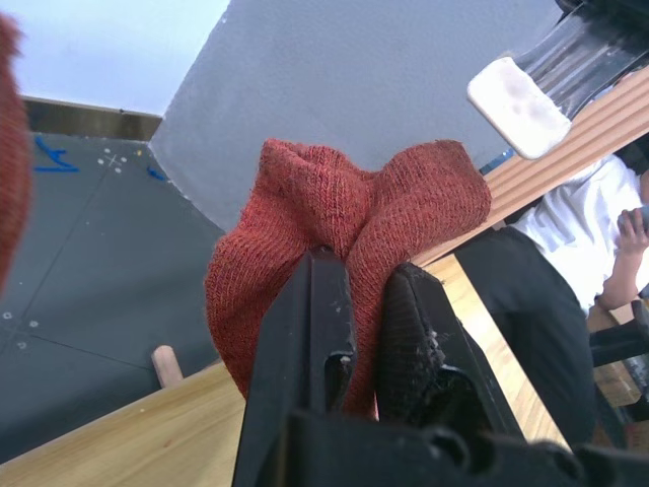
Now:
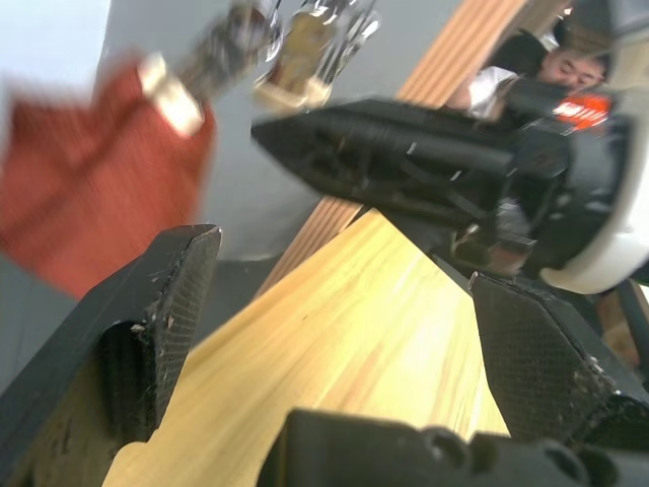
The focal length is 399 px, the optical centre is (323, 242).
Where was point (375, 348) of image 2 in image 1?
hidden
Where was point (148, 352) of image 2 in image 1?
on the gripper
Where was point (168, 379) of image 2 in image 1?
on the gripper
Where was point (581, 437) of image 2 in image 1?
on the gripper
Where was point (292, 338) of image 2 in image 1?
hidden
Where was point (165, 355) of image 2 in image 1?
on the gripper
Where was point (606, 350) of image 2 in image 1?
on the gripper
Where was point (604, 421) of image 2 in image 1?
on the gripper
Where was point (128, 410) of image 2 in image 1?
on the gripper
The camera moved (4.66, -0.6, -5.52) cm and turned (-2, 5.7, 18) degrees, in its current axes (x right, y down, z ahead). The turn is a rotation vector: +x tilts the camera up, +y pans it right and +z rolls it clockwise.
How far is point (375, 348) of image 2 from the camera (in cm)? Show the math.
Match in image 1: hidden, so can't triangulate
Estimated depth ≈ 40.4 cm
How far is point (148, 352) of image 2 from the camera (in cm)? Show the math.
Match in image 1: it moves with the camera, so can't triangulate
Estimated depth ≈ 6.2 cm
